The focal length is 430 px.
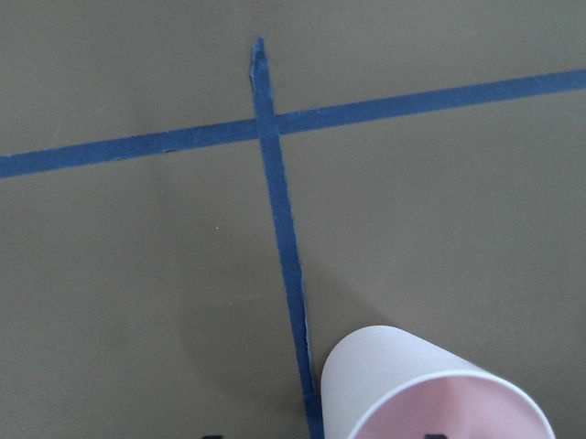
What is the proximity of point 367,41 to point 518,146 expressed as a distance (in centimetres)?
9.6

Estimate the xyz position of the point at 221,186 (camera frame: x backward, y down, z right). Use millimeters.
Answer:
(-208, -18, -35)

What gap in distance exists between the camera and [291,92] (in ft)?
0.69

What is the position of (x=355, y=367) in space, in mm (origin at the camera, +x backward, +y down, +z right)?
(-172, 59, 25)

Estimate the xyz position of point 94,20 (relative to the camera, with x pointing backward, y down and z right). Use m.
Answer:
(-0.198, -0.094, -0.093)

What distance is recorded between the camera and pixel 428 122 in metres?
0.22

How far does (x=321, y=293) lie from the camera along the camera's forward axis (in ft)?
0.71

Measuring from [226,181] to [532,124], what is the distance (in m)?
0.16

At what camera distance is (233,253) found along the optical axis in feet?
0.69

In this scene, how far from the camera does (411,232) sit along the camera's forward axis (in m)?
0.22

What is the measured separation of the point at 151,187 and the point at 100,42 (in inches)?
2.81

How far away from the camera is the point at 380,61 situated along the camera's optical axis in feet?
0.70

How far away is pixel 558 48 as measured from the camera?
0.726ft

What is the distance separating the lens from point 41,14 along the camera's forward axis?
0.20m

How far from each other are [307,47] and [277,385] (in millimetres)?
170

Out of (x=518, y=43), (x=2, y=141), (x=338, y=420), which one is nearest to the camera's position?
(x=338, y=420)

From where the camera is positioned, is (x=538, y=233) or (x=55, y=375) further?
(x=538, y=233)

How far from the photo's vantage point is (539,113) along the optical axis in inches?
8.73

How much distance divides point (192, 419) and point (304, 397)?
0.186 feet

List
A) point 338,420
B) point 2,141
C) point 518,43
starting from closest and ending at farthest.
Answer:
point 338,420, point 2,141, point 518,43

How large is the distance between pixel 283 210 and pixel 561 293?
15.7cm

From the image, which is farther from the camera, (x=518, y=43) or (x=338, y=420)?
(x=518, y=43)

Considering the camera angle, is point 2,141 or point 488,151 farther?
point 488,151
